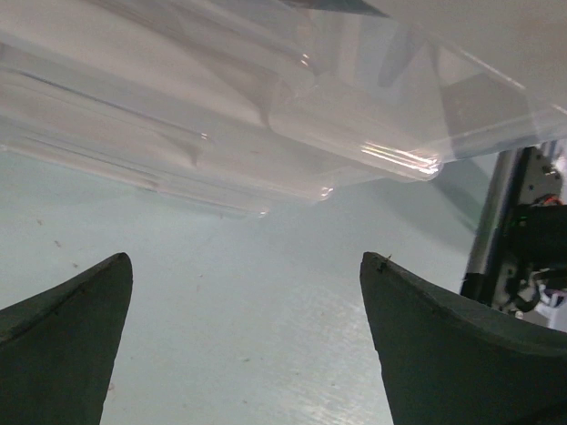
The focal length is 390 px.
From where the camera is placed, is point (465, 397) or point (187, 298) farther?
point (187, 298)

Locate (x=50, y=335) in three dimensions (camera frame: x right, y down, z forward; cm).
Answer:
(-5.3, 2.8, 8.4)

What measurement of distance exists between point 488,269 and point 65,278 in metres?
0.367

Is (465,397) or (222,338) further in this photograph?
(222,338)

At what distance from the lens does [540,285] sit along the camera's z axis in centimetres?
42.7

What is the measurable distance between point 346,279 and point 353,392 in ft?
0.280

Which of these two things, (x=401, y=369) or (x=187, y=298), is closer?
(x=401, y=369)

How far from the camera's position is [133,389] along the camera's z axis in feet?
0.713

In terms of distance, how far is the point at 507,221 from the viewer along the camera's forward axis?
409 millimetres

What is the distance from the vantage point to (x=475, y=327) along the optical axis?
3.20 inches

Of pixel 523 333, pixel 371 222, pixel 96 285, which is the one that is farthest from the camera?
pixel 371 222

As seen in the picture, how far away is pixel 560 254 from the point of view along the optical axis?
0.377m

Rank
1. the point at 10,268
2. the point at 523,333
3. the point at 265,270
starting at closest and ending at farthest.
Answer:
the point at 523,333 → the point at 10,268 → the point at 265,270

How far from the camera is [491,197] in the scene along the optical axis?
41.1cm

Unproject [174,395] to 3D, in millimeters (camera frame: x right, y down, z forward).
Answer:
(-66, 110, 229)

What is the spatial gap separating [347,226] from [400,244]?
0.196 feet

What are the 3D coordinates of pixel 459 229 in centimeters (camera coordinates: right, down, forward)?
(16.6, 1.6, 38.6)

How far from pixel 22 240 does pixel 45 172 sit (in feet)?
0.127

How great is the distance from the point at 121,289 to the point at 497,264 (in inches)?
14.59

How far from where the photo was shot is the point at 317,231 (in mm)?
297

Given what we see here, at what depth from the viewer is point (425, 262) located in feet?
1.168

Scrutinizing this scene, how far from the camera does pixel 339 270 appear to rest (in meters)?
0.304

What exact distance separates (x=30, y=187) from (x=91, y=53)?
12.9 cm
